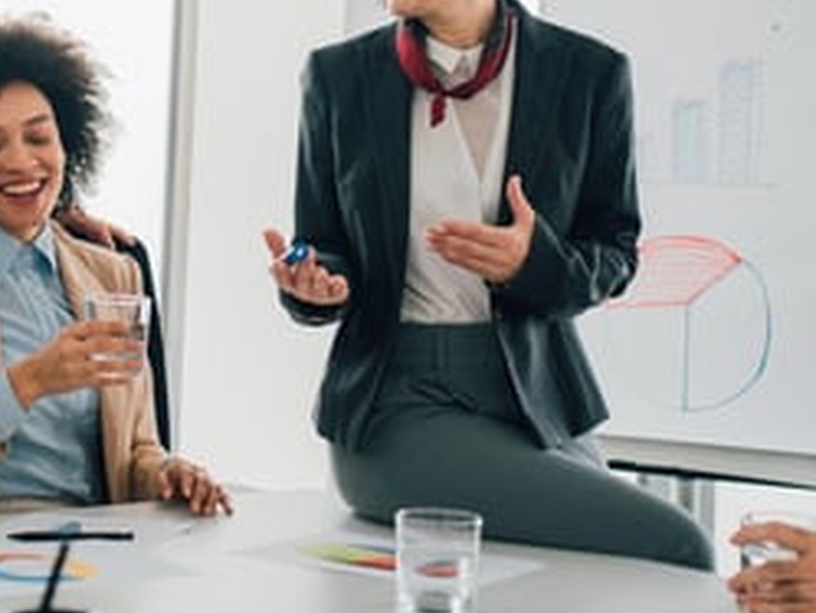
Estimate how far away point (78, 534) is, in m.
1.938
